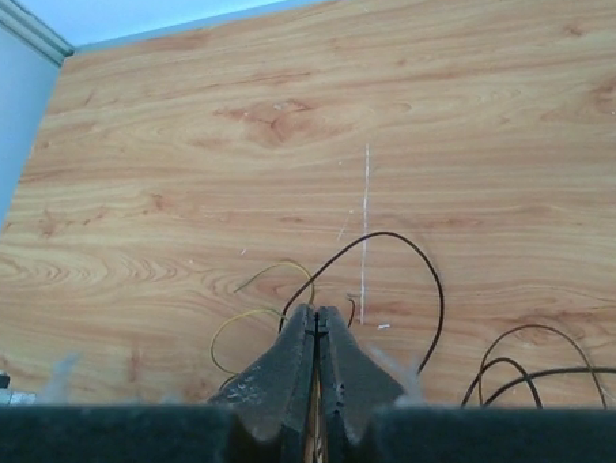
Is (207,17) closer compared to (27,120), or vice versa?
(207,17)

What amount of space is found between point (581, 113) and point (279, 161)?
0.901 feet

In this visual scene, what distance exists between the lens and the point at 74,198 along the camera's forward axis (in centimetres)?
67.7

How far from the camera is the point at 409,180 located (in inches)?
17.99

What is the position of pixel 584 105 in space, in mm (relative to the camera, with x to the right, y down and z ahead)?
(216, -98, 408)

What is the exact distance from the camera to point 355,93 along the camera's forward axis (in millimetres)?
521

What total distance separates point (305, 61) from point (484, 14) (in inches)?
7.36

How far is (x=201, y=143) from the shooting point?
601mm

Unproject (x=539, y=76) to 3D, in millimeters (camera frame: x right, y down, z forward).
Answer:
(192, -128, 435)

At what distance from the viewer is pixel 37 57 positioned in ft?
2.70

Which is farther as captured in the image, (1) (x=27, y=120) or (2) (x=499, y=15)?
(1) (x=27, y=120)

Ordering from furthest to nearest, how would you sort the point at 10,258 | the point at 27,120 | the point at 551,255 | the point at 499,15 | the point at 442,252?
the point at 27,120, the point at 10,258, the point at 499,15, the point at 442,252, the point at 551,255

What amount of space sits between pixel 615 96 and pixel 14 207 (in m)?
0.73

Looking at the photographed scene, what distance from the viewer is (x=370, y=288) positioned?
438 millimetres

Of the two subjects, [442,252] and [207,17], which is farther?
[207,17]

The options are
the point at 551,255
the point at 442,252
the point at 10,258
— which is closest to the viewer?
the point at 551,255

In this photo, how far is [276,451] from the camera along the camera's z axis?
0.04m

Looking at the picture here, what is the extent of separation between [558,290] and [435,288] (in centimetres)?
8.9

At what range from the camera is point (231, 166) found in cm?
56.5

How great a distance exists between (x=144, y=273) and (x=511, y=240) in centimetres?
37.4

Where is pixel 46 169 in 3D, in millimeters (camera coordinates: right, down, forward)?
(-357, -84, 732)

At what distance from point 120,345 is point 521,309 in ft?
1.29

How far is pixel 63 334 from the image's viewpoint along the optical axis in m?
0.60
